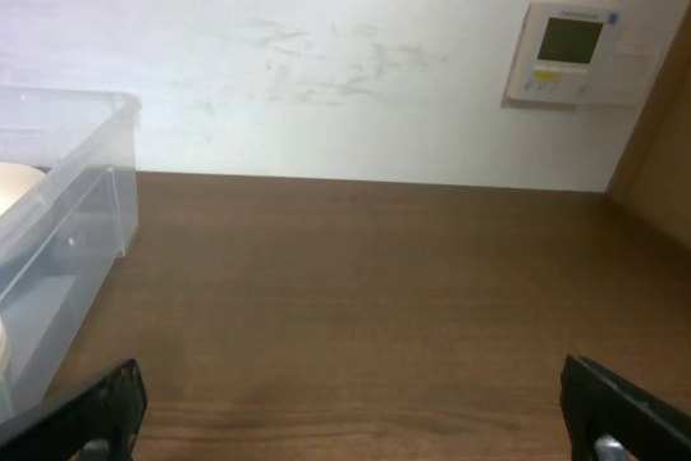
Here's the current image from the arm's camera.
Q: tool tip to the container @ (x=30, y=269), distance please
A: around 22.5 cm
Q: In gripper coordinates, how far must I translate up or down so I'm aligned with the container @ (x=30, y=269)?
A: 4.7 cm down
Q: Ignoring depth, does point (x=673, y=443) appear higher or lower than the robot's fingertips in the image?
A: lower
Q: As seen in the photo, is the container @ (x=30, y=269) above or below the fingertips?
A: above
